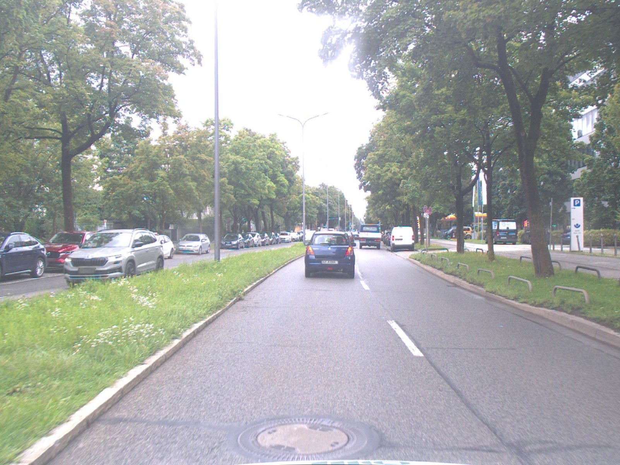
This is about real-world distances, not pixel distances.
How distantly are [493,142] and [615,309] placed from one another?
57.4 feet

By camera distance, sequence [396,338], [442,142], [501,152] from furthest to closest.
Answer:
[442,142] > [501,152] > [396,338]

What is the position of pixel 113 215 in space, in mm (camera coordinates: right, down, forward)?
(-21975, -1792, 70767)

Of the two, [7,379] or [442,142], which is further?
[442,142]

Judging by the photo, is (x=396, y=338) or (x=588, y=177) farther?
(x=588, y=177)

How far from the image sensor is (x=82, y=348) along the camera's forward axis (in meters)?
6.68

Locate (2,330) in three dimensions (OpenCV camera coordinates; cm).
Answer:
(-358, 109, 741)

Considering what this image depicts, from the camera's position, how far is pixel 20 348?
7.00 m

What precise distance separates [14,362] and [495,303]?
9850mm

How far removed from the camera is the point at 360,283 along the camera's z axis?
18.1 meters

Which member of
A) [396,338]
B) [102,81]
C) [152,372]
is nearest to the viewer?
[152,372]

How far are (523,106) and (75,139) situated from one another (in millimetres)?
23746

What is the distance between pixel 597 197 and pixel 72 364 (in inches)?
1873

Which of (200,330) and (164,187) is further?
(164,187)

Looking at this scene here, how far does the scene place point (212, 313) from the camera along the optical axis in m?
10.6

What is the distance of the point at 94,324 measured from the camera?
7.52 metres

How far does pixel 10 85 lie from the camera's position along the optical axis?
28.7 m

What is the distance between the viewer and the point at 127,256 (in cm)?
1832

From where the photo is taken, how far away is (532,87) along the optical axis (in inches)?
798

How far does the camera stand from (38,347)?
23.6 feet

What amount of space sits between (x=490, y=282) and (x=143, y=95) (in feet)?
68.0

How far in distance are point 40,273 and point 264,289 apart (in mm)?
11923

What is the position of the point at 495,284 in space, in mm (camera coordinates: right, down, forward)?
(4819, 1289, 16088)
